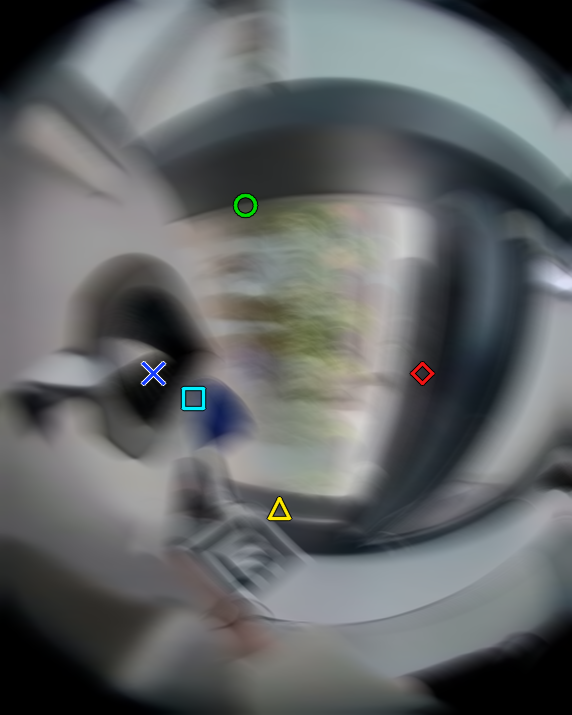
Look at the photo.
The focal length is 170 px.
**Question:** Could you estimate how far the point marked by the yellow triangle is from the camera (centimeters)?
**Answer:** around 51.5 cm

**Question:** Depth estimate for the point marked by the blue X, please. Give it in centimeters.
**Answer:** around 6.6 cm

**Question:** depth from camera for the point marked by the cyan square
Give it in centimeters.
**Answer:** around 6.7 cm

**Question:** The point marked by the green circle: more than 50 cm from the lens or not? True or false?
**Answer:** false

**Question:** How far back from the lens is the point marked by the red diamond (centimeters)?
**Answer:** around 21.1 cm

